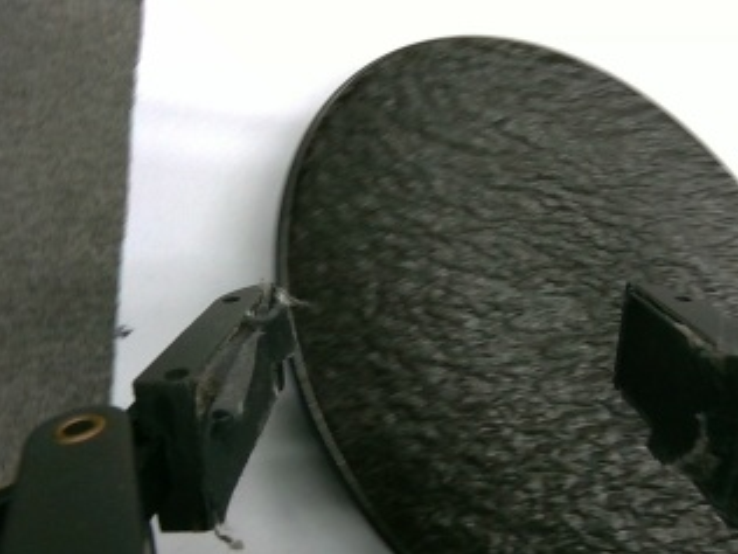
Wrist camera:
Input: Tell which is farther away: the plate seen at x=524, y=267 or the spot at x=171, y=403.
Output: the plate seen at x=524, y=267
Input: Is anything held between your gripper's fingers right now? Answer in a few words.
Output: No, nothing is gripped.
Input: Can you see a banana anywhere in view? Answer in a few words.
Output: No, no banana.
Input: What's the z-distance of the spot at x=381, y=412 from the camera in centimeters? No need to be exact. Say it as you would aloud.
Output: thirteen centimetres
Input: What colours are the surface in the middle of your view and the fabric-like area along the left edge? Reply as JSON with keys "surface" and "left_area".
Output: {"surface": "white", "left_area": "grey"}
